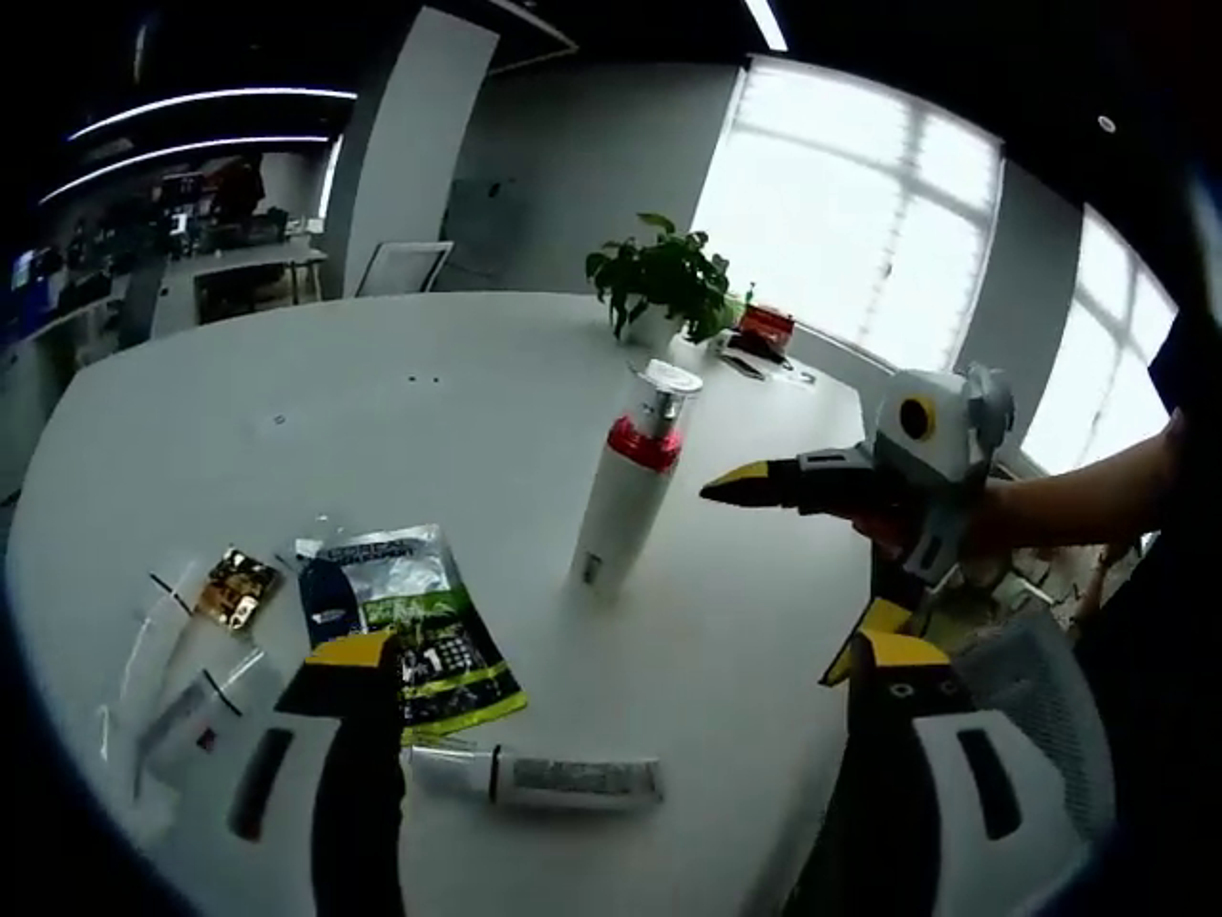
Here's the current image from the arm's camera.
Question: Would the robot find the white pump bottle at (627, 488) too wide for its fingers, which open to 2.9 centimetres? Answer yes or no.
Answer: yes

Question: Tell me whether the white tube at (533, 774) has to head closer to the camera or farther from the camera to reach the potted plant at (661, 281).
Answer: farther

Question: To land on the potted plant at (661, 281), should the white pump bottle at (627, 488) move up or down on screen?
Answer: up

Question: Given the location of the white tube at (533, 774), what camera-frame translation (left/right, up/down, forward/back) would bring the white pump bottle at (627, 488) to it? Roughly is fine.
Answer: left: 4 centimetres; down: 13 centimetres; back: 9 centimetres

